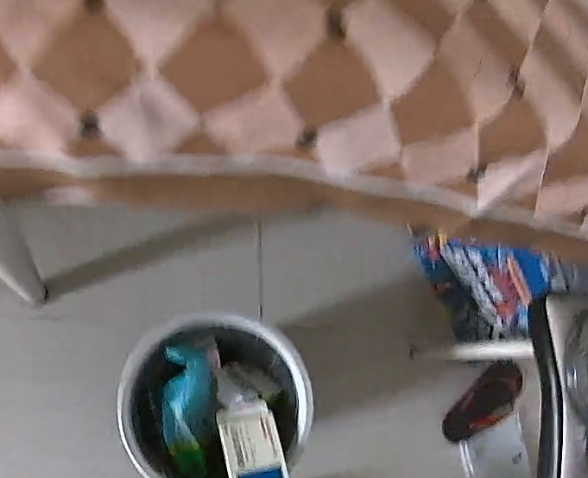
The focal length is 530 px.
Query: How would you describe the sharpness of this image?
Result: The image is somewhat blurry and lacks fine detail.
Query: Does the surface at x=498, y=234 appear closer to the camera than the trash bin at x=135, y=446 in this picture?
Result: Yes.
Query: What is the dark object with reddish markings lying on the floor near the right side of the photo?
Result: A sandal or slipper
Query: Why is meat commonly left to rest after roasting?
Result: Resting allows the juices to redistribute, so that the meat remains moist when it is carved.
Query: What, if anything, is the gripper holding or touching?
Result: No gripper is clearly visible, and nothing can be seen being held.
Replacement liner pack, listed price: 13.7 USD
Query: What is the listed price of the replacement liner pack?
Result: 13.7 USD
